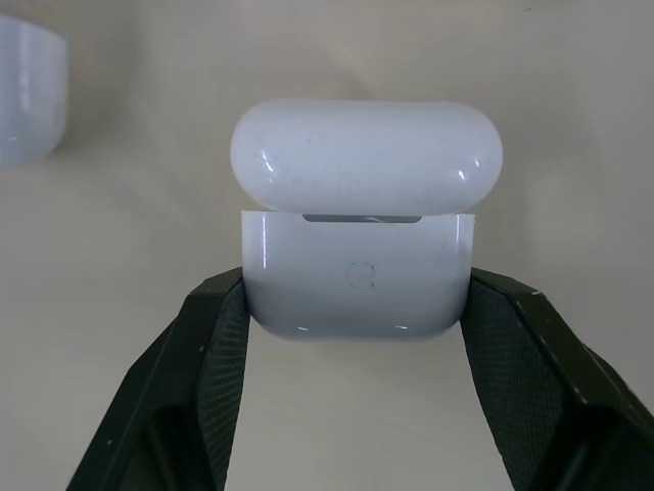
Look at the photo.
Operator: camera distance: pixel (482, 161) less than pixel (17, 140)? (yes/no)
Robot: yes
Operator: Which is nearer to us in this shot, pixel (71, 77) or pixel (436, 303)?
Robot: pixel (436, 303)
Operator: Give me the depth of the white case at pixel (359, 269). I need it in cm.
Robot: 8.3
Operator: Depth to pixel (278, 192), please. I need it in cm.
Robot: 7.5
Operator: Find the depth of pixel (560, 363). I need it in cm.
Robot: 6.1
